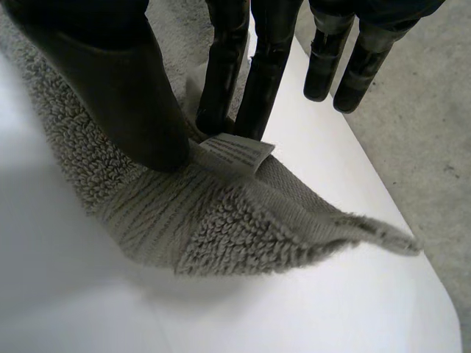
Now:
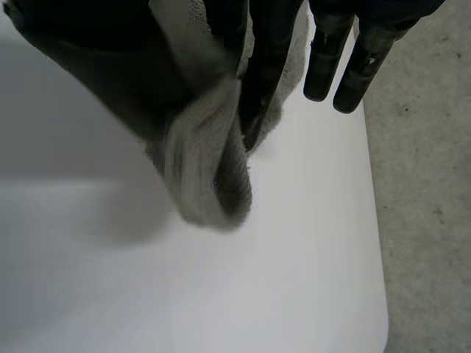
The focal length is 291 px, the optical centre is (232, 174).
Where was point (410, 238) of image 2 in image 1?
[433, 205]
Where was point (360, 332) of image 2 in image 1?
[428, 326]
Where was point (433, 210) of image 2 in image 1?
[442, 169]
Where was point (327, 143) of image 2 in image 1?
[312, 145]
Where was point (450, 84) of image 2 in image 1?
[403, 44]
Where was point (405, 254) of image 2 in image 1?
[436, 222]
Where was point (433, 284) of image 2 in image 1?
out of view
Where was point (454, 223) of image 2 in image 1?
[469, 174]
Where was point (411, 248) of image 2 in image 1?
[438, 214]
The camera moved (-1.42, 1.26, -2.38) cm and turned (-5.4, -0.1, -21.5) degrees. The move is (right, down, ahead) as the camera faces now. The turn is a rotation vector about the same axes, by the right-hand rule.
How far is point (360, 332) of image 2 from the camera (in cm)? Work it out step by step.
Same point in image 1: (428, 326)
Lens distortion: small
With the camera's turn undone = (428, 326) rotated by (5.4, 0.1, 21.5) degrees = (358, 350)
Disparity in y = 350 - 332 = 18 px
Pixels from centre = 350 - 174 = 176 px
Depth = (focal length * move down - pixels from centre * move ahead) / disparity = (291 * 1.26 - 176 * (-2.38)) / 18 = (366.66 - (-418.88)) / 18 = 785.54 / 18 = 43.6 cm
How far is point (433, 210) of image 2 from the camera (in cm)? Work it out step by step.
Same point in image 1: (442, 169)
Lens distortion: small
With the camera's turn undone = (442, 169) rotated by (5.4, 0.1, 21.5) degrees = (434, 219)
Disparity in y = 219 - 210 = 9 px, too small to triangulate
Depth ~ 53.4 cm
